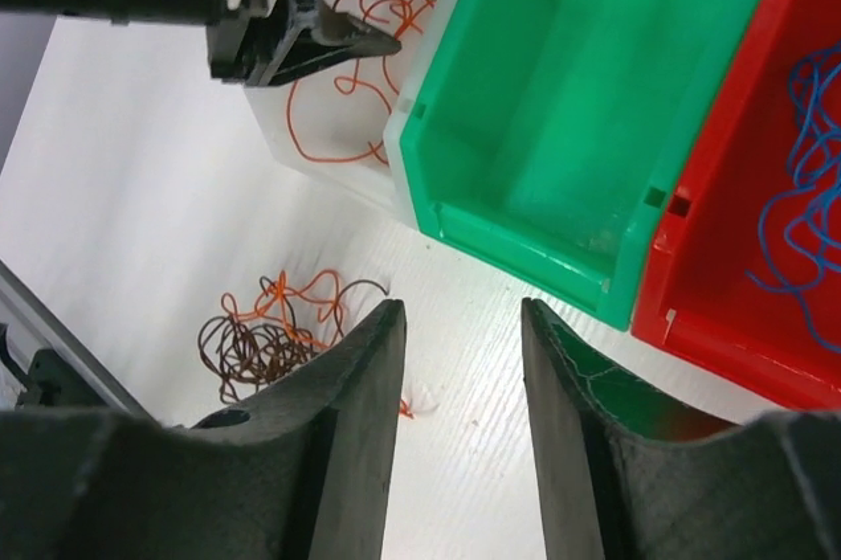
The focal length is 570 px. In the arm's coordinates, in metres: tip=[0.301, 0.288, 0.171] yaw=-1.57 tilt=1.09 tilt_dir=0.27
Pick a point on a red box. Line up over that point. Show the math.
Red box: at (755, 363)
Spot straight below the gripper: (603, 316)
Offset right in the picture ≈ 0.068 m
Offset up in the picture ≈ -0.019 m
Picture right, in the arm's axes = (cos(yaw), sin(yaw)) = (cos(-1.57), sin(-1.57)) = (0.001, -1.000)
Picture up, in the arm's axes = (-sin(yaw), cos(yaw)) = (1.000, 0.001)
Move = offset right × picture right + offset up × picture up = 0.068 × (0.001, -1.000) + (-0.019) × (1.000, 0.001) = (-0.019, -0.068) m
Goal = tip + move = (0.301, 0.288) + (-0.019, -0.068) = (0.282, 0.220) m
Length of the move = √((-0.019)² + (-0.068)²) = 0.071 m
Already lined up (within 0.02 m)? 0.071 ≥ 0.02, so no
